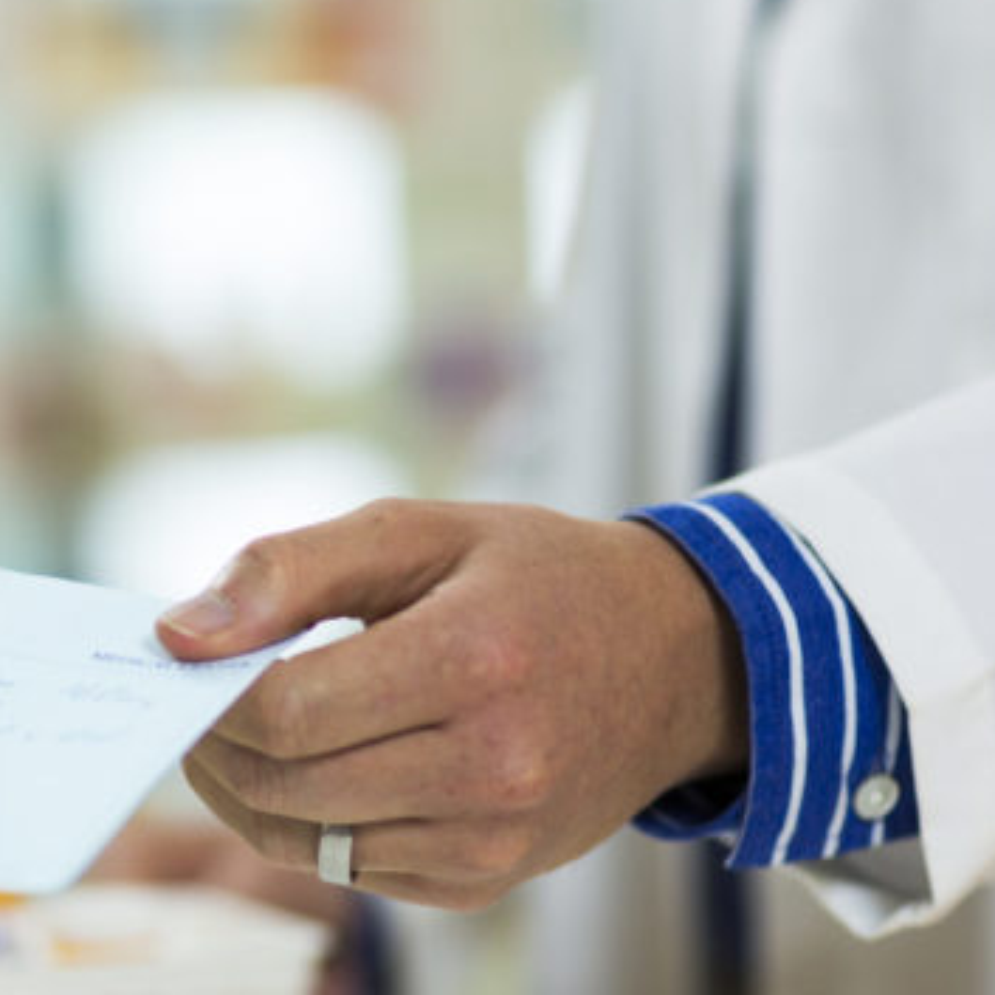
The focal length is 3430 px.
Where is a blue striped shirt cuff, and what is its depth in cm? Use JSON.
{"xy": [793, 700], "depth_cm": 68.8}
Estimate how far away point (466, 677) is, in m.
0.644
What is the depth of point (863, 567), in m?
0.698
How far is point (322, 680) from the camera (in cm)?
63.6
